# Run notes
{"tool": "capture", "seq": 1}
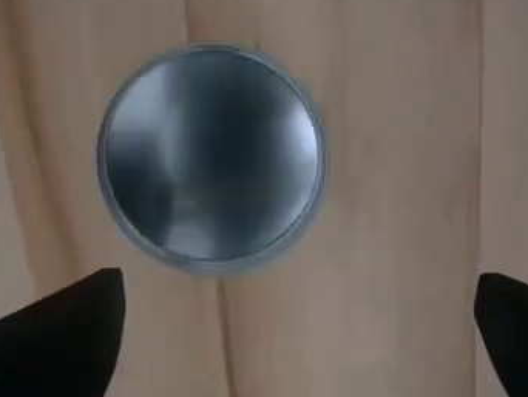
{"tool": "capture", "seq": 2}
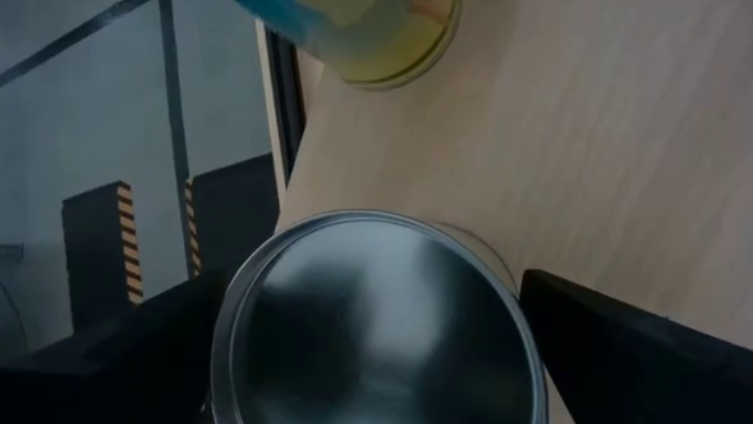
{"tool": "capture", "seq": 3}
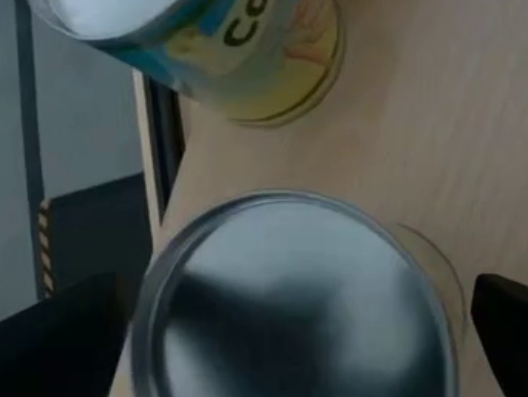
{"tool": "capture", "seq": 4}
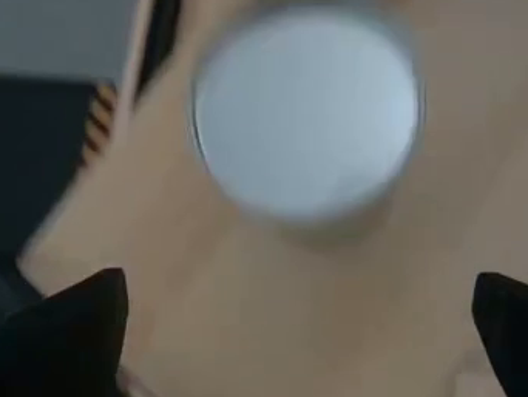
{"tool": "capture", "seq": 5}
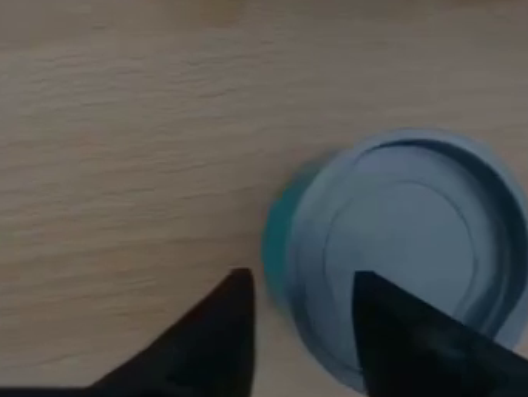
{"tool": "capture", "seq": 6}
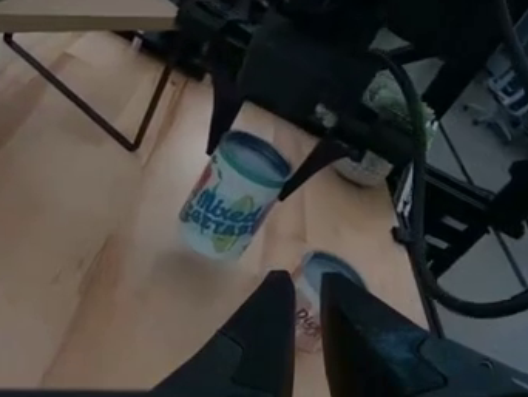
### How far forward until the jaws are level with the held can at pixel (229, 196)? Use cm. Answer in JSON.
{"result_cm": 25.1}

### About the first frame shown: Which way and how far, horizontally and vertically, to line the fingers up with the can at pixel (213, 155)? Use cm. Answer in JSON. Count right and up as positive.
{"right_cm": -2.6, "up_cm": 2.1}

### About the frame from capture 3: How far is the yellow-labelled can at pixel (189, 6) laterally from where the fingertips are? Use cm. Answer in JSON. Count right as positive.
{"right_cm": -2.9}

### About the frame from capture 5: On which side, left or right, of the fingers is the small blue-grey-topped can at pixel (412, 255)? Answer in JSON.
{"result": "right"}

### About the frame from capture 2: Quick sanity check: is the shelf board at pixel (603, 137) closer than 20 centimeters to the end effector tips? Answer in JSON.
{"result": true}

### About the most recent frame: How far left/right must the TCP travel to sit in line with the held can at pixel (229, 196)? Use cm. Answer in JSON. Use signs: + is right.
{"right_cm": -3.9}

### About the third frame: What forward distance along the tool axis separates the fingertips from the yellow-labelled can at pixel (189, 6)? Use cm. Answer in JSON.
{"result_cm": 3.3}

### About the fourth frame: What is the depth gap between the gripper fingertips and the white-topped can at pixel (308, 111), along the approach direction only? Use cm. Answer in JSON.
{"result_cm": 4.5}

